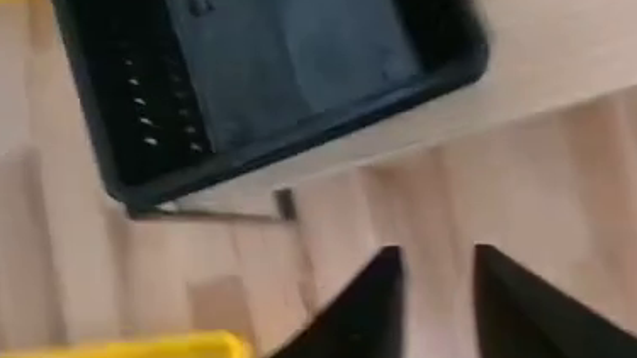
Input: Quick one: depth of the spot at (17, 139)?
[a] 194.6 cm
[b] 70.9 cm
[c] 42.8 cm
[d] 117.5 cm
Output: c
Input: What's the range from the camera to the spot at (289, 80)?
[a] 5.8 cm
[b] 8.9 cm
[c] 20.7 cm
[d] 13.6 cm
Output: c
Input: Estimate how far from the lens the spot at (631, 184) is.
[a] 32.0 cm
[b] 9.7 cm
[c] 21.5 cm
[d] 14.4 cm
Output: a
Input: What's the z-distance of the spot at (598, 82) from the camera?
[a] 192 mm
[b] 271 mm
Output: a
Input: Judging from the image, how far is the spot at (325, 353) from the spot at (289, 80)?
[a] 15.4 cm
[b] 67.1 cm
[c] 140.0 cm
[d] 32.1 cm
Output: a
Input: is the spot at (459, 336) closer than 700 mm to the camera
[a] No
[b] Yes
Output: b
